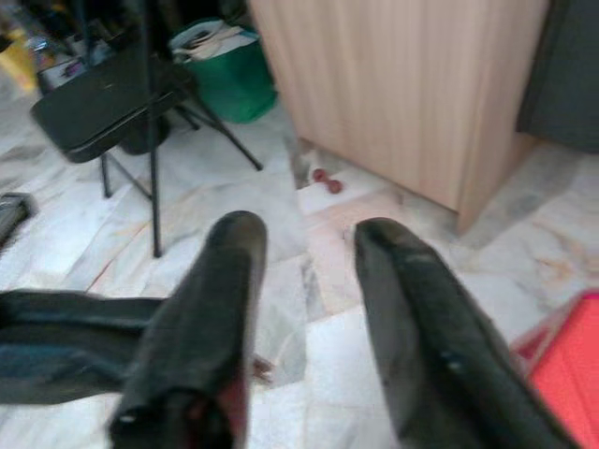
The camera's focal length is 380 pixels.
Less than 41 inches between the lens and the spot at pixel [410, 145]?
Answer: Yes.
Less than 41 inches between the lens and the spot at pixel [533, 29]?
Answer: Yes.
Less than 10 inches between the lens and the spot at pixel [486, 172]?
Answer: No.
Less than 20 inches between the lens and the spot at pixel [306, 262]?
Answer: No.
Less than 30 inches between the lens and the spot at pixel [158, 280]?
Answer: No.
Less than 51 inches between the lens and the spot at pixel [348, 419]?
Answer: Yes.
